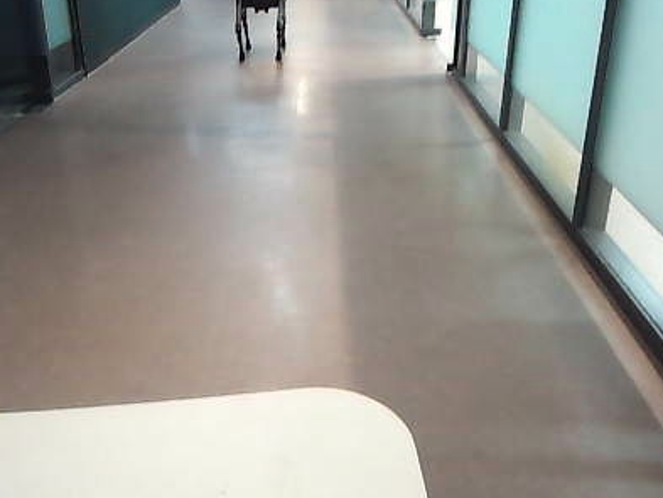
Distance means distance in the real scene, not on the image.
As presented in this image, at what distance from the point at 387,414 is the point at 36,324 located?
1.406 metres

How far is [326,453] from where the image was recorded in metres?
0.365

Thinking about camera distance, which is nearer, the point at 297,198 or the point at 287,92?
the point at 297,198

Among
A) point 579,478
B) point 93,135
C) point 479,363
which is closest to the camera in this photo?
point 579,478

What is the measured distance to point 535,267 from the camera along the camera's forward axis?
6.203 ft

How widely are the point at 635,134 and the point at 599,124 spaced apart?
7.32 inches

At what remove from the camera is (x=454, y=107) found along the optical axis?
116.82 inches

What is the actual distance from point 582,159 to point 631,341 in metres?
0.489

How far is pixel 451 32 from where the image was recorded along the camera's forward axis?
3.386 meters

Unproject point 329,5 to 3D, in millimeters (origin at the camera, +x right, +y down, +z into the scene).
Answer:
(-13, -1482, 4715)

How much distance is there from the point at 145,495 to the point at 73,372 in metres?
1.224

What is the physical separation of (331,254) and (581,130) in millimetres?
677

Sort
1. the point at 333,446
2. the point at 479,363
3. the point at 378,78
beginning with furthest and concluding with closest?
the point at 378,78 → the point at 479,363 → the point at 333,446

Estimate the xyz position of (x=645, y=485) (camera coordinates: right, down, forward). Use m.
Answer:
(0.485, 0.367, 1.240)

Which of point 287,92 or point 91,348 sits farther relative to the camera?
point 287,92

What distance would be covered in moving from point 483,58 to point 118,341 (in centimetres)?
199.5

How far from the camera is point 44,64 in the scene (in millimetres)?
2930

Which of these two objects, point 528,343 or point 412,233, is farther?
point 412,233

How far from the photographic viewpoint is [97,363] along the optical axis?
1503mm

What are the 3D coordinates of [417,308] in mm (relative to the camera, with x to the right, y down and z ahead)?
(190, 131, 1721)

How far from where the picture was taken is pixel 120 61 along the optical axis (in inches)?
143.95

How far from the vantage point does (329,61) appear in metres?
3.577

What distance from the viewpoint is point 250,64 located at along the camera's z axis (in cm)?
353.8
